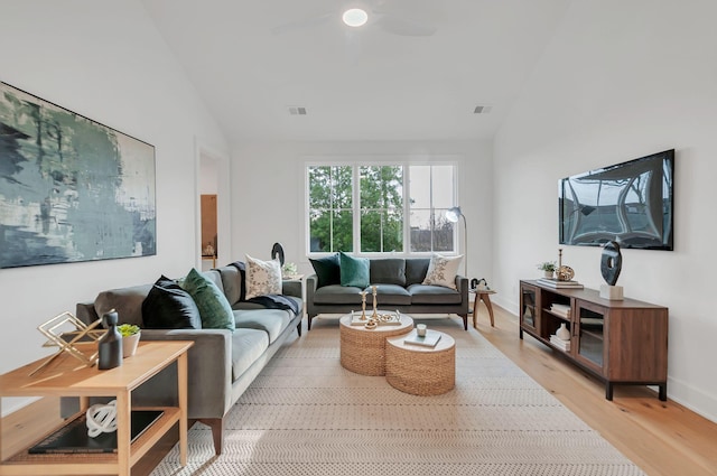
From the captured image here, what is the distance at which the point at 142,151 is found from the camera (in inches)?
136

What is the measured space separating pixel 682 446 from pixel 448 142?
180 inches

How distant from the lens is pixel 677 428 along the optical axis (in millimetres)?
2016

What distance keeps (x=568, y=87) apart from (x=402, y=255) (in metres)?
3.13

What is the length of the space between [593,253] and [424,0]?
2897 mm

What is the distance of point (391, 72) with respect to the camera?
415 cm

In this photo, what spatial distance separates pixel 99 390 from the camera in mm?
1248

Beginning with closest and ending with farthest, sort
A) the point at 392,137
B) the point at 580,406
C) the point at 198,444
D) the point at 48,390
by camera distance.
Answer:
1. the point at 48,390
2. the point at 198,444
3. the point at 580,406
4. the point at 392,137

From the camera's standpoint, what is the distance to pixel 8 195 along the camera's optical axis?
2.14 metres

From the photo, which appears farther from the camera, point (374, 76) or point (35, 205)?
point (374, 76)

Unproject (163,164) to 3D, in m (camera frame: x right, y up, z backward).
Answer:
(-2.18, 0.83, -3.82)

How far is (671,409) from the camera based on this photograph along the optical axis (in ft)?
7.30

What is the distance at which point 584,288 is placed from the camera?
125 inches

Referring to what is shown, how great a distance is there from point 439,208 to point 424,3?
3.04 m

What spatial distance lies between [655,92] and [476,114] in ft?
8.41

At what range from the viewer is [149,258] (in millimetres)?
3568

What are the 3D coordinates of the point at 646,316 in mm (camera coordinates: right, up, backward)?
(1980, -538, -2346)

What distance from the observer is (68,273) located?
2592 millimetres

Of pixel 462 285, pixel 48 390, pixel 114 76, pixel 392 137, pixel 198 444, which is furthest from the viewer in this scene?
pixel 392 137

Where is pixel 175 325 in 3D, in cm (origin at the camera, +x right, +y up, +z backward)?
(-103, -49, -192)

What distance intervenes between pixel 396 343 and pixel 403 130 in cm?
367

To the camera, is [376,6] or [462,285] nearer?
[376,6]

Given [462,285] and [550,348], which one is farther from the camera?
[462,285]
